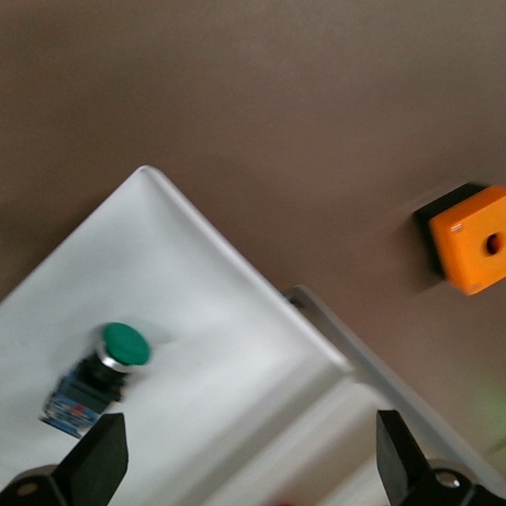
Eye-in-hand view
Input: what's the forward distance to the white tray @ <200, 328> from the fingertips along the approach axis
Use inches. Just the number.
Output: 6.7
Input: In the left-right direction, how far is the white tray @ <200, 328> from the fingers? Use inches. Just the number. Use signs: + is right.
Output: -1.9
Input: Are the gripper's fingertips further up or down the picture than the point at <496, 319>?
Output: down
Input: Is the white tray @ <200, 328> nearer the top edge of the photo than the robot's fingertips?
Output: yes
